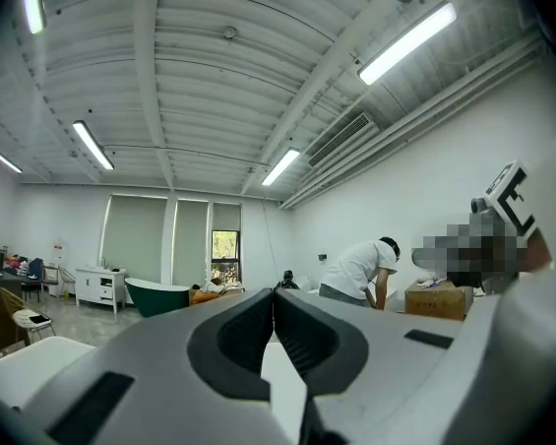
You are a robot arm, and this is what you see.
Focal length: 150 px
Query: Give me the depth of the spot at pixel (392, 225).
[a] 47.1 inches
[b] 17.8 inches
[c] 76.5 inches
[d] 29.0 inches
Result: [c] 76.5 inches
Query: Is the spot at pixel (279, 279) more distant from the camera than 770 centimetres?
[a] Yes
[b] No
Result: [b] No
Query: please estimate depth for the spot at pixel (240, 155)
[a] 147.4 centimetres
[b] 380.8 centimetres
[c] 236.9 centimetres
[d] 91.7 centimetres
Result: [c] 236.9 centimetres
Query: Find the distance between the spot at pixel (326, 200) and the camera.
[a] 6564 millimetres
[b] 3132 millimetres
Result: [b] 3132 millimetres
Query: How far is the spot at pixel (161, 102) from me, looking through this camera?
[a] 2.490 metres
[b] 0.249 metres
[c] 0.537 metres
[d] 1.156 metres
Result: [d] 1.156 metres
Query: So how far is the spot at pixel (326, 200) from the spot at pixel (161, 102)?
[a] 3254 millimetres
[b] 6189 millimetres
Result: [a] 3254 millimetres
